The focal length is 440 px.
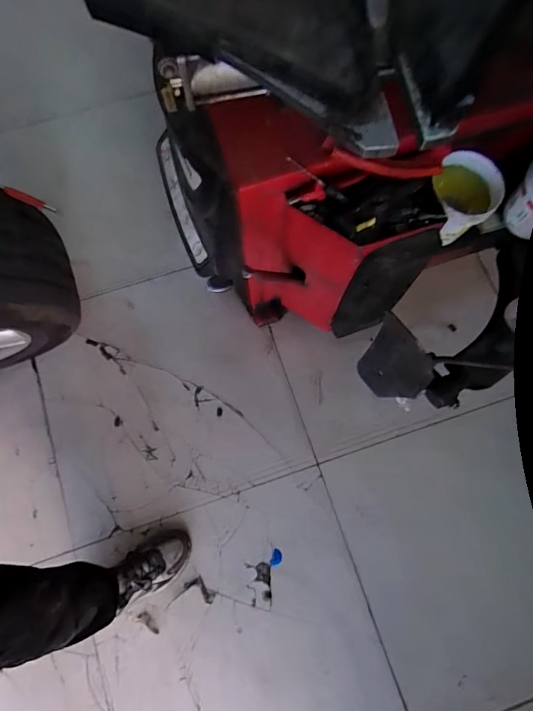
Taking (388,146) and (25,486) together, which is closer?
(388,146)

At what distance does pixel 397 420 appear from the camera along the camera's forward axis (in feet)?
3.559

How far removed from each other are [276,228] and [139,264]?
52.0cm

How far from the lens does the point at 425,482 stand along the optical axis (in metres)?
1.024

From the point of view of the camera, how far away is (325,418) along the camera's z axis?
1.112m

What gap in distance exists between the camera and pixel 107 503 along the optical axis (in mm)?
1057

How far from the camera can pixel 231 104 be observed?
646 millimetres

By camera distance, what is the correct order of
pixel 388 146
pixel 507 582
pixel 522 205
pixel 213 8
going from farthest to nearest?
pixel 507 582
pixel 522 205
pixel 213 8
pixel 388 146

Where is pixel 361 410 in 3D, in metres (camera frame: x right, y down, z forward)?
(0.240, 0.138, 1.102)

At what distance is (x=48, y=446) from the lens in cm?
110.1

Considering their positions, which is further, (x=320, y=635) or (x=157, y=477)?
(x=157, y=477)

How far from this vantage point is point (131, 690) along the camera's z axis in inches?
37.50

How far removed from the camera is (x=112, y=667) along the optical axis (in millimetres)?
962

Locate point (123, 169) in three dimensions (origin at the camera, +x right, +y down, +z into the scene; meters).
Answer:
(-0.403, -0.523, 1.231)

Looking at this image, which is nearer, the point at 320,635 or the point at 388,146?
the point at 388,146

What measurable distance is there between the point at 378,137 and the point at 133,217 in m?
0.941

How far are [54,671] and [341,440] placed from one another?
818 millimetres

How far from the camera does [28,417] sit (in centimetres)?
111.5

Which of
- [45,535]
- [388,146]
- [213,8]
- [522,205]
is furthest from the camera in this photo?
[45,535]

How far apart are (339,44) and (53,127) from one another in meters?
1.117

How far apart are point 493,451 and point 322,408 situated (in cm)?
40.1

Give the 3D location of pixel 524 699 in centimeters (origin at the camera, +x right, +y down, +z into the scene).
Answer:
(53.1, 70.8, 90.1)

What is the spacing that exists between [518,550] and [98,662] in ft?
3.089
